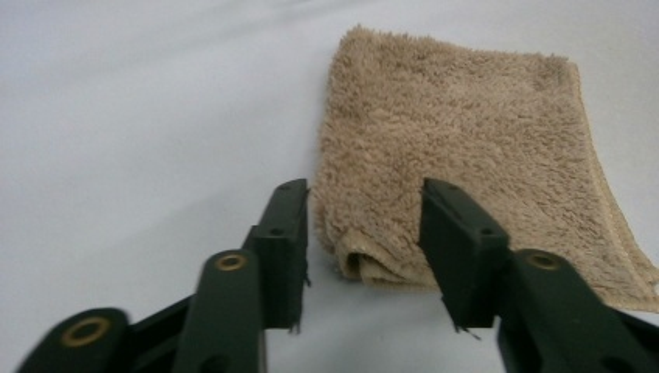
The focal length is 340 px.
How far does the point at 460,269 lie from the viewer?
7.6 centimetres

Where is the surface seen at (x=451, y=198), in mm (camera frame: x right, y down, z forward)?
(31, 3, 87)

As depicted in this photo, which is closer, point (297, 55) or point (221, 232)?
point (221, 232)

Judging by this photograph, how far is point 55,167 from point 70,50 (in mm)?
73

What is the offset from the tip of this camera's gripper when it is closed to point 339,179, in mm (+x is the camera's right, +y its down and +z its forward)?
(-6, -10, 5)

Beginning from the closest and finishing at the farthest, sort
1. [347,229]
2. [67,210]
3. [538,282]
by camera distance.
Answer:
[538,282] → [347,229] → [67,210]

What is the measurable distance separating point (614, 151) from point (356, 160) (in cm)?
15.0

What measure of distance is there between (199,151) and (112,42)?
0.292ft

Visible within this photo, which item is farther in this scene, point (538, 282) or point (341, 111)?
point (341, 111)

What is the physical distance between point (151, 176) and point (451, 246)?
129mm

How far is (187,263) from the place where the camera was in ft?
0.43

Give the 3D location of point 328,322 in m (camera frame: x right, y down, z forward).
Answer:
(0.000, 0.051, 0.127)

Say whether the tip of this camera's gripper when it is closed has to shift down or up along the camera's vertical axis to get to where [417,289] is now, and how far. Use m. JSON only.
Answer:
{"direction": "down", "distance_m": 0.033}

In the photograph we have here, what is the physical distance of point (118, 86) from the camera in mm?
169

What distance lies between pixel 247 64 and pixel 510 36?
0.541ft

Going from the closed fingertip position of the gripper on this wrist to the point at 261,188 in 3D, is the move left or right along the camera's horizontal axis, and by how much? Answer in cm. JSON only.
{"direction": "left", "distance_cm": 4.0}

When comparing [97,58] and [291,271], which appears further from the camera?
[97,58]

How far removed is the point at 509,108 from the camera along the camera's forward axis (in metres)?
0.16

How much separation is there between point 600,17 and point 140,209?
30.7 centimetres

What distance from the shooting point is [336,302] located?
0.13 metres

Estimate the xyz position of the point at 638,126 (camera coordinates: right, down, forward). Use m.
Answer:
(0.171, -0.033, 0.186)

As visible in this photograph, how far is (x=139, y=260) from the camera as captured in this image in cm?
13.1

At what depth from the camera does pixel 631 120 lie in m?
0.19

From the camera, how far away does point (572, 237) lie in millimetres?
118

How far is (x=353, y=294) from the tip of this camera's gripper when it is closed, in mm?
40

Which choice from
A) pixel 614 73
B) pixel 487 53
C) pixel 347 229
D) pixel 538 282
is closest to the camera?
pixel 538 282

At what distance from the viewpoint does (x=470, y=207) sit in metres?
0.08
